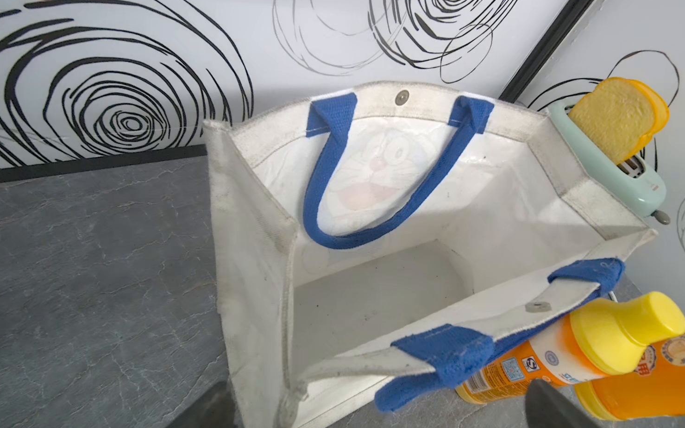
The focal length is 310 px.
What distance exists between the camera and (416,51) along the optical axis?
52.9 centimetres

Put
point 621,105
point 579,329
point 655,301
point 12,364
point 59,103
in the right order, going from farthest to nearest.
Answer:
point 621,105
point 59,103
point 12,364
point 579,329
point 655,301

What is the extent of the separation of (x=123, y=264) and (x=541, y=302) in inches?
15.35

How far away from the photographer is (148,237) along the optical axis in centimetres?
37.3

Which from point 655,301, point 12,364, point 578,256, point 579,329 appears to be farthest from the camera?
point 12,364

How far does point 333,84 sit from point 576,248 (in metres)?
0.41

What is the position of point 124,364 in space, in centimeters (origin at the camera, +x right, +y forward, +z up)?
(-19.5, 30.7, -12.8)

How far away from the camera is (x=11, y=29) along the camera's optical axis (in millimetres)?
323

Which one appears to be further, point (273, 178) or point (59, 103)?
point (59, 103)

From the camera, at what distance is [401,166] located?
0.32m

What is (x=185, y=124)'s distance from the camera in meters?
0.46

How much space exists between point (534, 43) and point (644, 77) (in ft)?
0.70

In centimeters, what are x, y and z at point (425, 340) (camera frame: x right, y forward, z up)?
(4.3, 15.4, -6.1)

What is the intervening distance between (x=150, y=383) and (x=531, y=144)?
1.392 feet

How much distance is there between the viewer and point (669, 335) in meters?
0.18

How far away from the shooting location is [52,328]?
311 millimetres

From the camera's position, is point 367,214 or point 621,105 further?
point 621,105

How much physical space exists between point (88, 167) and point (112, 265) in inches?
5.22

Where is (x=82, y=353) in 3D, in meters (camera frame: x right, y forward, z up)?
(-0.228, 0.306, -0.116)

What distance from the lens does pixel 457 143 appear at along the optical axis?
30.3cm

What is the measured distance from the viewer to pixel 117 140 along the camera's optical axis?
1.428 feet

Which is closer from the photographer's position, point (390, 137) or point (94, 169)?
point (390, 137)

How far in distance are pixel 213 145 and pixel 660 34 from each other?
2.445ft
